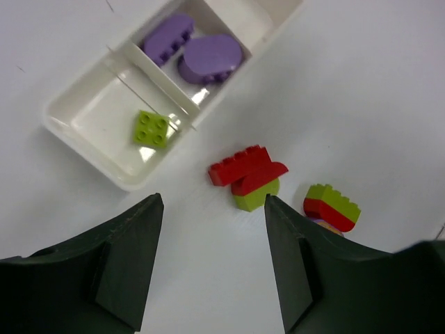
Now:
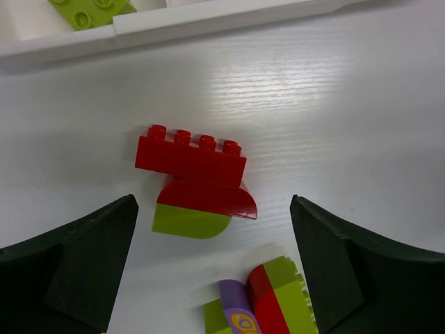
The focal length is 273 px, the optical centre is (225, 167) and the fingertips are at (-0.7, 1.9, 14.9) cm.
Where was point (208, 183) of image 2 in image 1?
[257, 170]
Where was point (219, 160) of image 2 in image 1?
[252, 157]
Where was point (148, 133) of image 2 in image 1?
[211, 169]
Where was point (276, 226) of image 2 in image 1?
[299, 169]
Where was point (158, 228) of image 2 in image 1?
[253, 208]
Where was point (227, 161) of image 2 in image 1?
[256, 154]
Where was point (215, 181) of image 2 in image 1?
[260, 167]
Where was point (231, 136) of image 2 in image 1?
[248, 144]
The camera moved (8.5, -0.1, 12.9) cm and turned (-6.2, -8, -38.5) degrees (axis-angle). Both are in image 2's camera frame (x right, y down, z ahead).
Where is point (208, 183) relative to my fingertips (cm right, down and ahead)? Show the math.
In image 1: (257, 170)
Lens distortion: small
Without the rotation = (257, 170) rotated by (6.2, 8, 38.5) degrees = (294, 175)
Disparity in x = 294 - 208 = 86 px
Pixels from centre = 294 - 225 = 69 px
Depth = (focal length · move right - pixels from centre · move ahead) / disparity = (273 · 8.5 - 69 · 12.9) / 86 = (2320.5 - 890.1) / 86 = 1430.4 / 86 = 16.6 cm
Right of the camera = (x - centre x) · depth / focal length = (208 - 225) · 16.6 / 273 = -1.0 cm
Down from the camera = (y - centre y) · depth / focal length = (183 - 167) · 16.6 / 273 = 1.0 cm
From the fingertips = (right, down, depth) - fingertips = (-1.0, 1.0, 16.6) - (-0.7, 1.9, 14.9) = (-0.3, -0.9, 1.7) cm
If I closed now, would that point be between the fingertips? no
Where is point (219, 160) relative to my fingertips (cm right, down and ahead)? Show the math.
In image 1: (252, 157)
Lens distortion: small
Without the rotation = (252, 157) rotated by (6.2, 8, 38.5) degrees = (299, 161)
Disparity in x = 299 - 219 = 80 px
Pixels from centre = 299 - 225 = 74 px
Depth = (focal length · move right - pixels from centre · move ahead) / disparity = (273 · 8.5 - 74 · 12.9) / 80 = (2320.5 - 954.6) / 80 = 1365.9 / 80 = 17.1 cm
Right of the camera = (x - centre x) · depth / focal length = (219 - 225) · 17.1 / 273 = -0.4 cm
Down from the camera = (y - centre y) · depth / focal length = (160 - 167) · 17.1 / 273 = -0.4 cm
From the fingertips = (right, down, depth) - fingertips = (-0.4, -0.4, 17.1) - (-0.7, 1.9, 14.9) = (0.3, -2.3, 2.2) cm
If I closed now, would that point be between the fingertips? no
